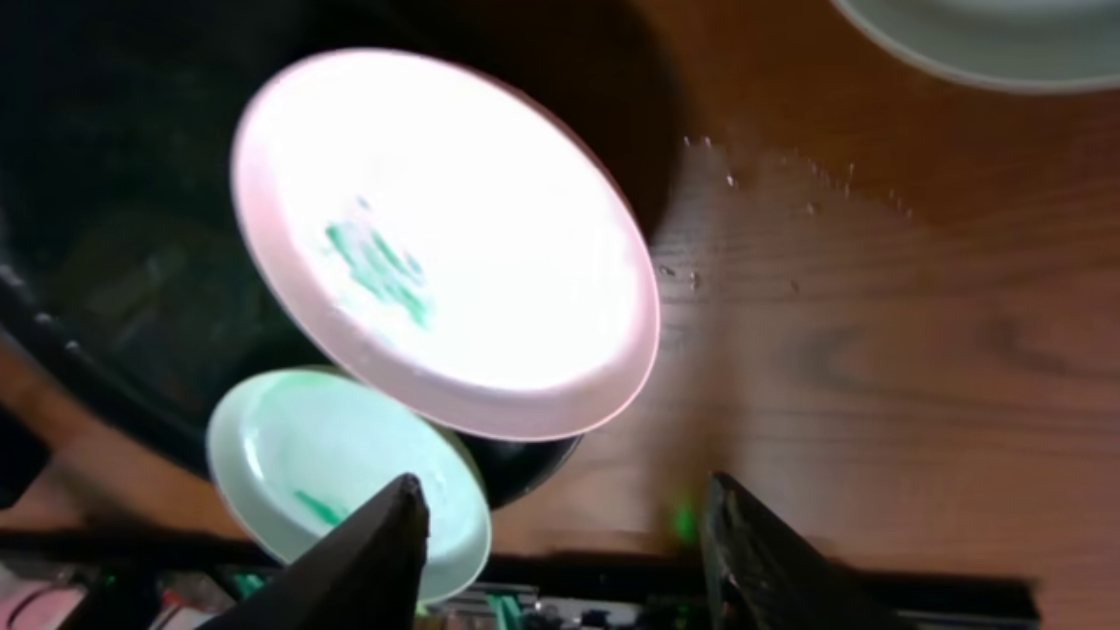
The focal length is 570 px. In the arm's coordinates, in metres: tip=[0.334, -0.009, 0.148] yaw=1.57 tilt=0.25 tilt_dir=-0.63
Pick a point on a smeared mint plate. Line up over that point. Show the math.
Smeared mint plate: at (324, 464)
Where the gripper would land: (611, 204)
Gap right in the image ≈ -0.171 m
Gap up in the image ≈ -0.206 m
Image right, in the arm's axes = (cos(yaw), sin(yaw)) = (cos(1.57), sin(1.57)) = (0.001, 1.000)
Image up, in the arm's axes = (-sin(yaw), cos(yaw)) = (-1.000, 0.001)
Move = gap right * image right + gap up * image up = -0.171 * (0.001, 1.000) + (-0.206) * (-1.000, 0.001) = (0.206, -0.171) m
New position = tip + move = (0.334, -0.009) + (0.206, -0.171) = (0.540, -0.180) m
Distance to move = sqrt(0.206^2 + (-0.171)^2) = 0.268 m
Lined up to begin with (within 0.02 m)? 0.268 >= 0.02, so no
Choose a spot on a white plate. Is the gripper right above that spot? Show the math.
White plate: at (445, 237)
Where the gripper would land: (611, 204)
Gap right in the image ≈ -0.072 m
Gap up in the image ≈ -0.035 m
Image right, in the arm's axes = (cos(yaw), sin(yaw)) = (cos(1.57), sin(1.57)) = (0.001, 1.000)
Image up, in the arm's axes = (-sin(yaw), cos(yaw)) = (-1.000, 0.001)
Move = gap right * image right + gap up * image up = -0.072 * (0.001, 1.000) + (-0.035) * (-1.000, 0.001) = (0.035, -0.072) m
New position = tip + move = (0.334, -0.009) + (0.035, -0.072) = (0.369, -0.081) m
Distance to move = sqrt(0.035^2 + (-0.072)^2) = 0.080 m
Lined up (within 0.02 m)? 0.080 >= 0.02, so no
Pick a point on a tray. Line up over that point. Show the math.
Tray: at (105, 263)
Where the gripper would land: (611, 204)
Gap right in the image ≈ -0.275 m
Gap up in the image ≈ -0.076 m
Image right, in the arm's axes = (cos(yaw), sin(yaw)) = (cos(1.57), sin(1.57)) = (0.001, 1.000)
Image up, in the arm's axes = (-sin(yaw), cos(yaw)) = (-1.000, 0.001)
Move = gap right * image right + gap up * image up = -0.275 * (0.001, 1.000) + (-0.076) * (-1.000, 0.001) = (0.076, -0.275) m
New position = tip + move = (0.334, -0.009) + (0.076, -0.275) = (0.410, -0.284) m
Distance to move = sqrt(0.076^2 + (-0.275)^2) = 0.285 m
Lined up to begin with (within 0.02 m)? 0.285 >= 0.02, so no
